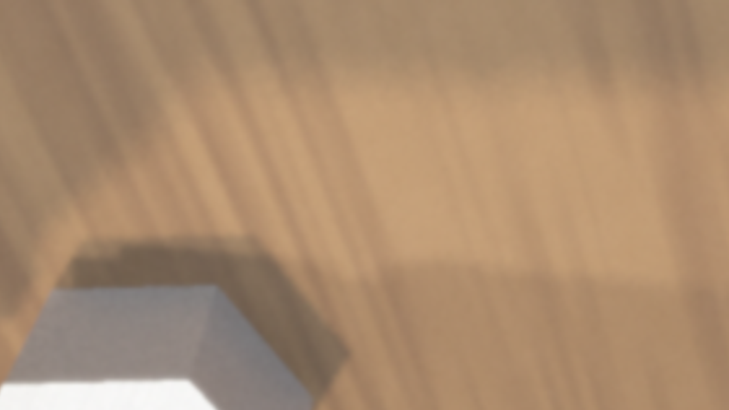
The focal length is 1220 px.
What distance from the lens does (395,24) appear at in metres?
0.12

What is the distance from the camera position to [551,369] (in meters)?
0.14

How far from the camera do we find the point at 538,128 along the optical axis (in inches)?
4.87

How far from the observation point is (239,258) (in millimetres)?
134

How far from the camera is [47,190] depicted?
13.1cm

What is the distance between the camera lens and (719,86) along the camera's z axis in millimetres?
120

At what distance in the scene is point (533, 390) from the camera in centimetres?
14.1
